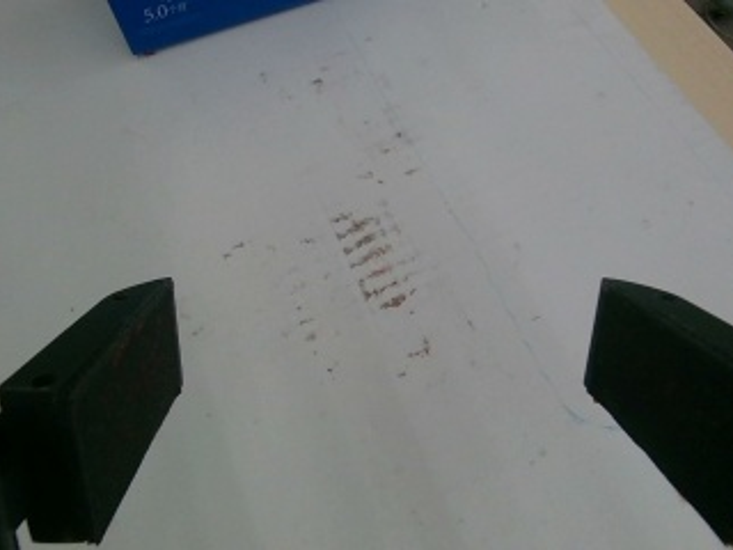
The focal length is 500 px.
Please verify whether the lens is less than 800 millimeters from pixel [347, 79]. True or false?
True
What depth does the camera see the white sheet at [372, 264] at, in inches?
12.4 inches
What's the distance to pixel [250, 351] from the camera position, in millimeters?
290 millimeters
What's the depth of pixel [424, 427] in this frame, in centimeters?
27.9 centimeters
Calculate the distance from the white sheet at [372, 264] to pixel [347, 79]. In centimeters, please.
15.3 centimeters
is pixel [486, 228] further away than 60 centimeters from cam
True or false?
False
